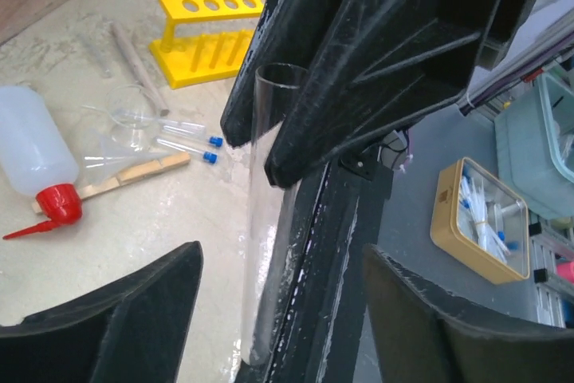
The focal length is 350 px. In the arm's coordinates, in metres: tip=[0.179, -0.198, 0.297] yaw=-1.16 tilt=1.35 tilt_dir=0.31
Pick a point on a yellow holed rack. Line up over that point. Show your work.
Yellow holed rack: at (198, 59)
Going straight down, the gripper lands at: (182, 325)
Offset right in the picture ≈ -0.039 m (measured parallel to the ground, though from here the point appears right of the landing spot)
Offset up in the picture ≈ 0.348 m
Picture right, in the arm's axes = (cos(yaw), sin(yaw)) = (cos(-1.16), sin(-1.16)) = (0.399, -0.917)
Picture up, in the arm's axes = (-sin(yaw), cos(yaw)) = (0.917, 0.399)
Move = offset right * picture right + offset up * picture up = -0.039 * (0.399, -0.917) + 0.348 * (0.917, 0.399) = (0.304, 0.175) m
Target = tip + move = (0.179, -0.198) + (0.304, 0.175) = (0.483, -0.023) m
Length of the move = sqrt(0.304^2 + 0.175^2) = 0.351 m
Lined up already (within 0.02 m)? 0.351 >= 0.02, so no
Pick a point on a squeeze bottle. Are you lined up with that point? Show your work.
Squeeze bottle: at (41, 167)
Going straight down, the gripper lands at: (182, 325)
Offset right in the picture ≈ -0.161 m
Offset up in the picture ≈ 0.128 m
Picture right, in the arm's axes = (cos(yaw), sin(yaw)) = (cos(-1.16), sin(-1.16)) = (0.399, -0.917)
Picture up, in the arm's axes = (-sin(yaw), cos(yaw)) = (0.917, 0.399)
Move = offset right * picture right + offset up * picture up = -0.161 * (0.399, -0.917) + 0.128 * (0.917, 0.399) = (0.053, 0.199) m
Target = tip + move = (0.179, -0.198) + (0.053, 0.199) = (0.232, 0.001) m
Length of the move = sqrt(0.053^2 + 0.199^2) = 0.206 m
Lined up (within 0.02 m)? 0.206 >= 0.02, so no
